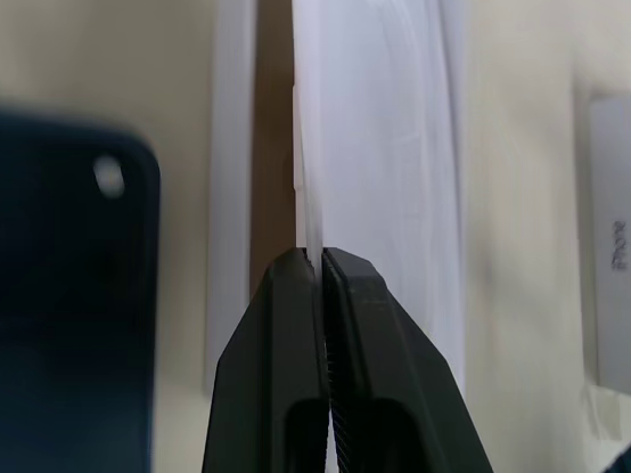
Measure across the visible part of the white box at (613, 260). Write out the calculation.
Actual span ≈ 17.8 cm
Opposite edges: (613, 97), (613, 389)
Span in the image = 389 − 97 = 292 px
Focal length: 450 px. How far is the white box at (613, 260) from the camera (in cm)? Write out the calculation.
Distance from the camera = focal length × actual span ÷ span in the image = 450 × 17.8 ÷ 292 = 27.4 cm
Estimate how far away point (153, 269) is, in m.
0.12
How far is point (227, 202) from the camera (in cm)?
12.9
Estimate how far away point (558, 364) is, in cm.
25.7
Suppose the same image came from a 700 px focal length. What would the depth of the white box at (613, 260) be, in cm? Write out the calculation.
Distance from the camera = focal length × actual span ÷ span in the image = 700 × 17.8 ÷ 292 = 42.7 cm
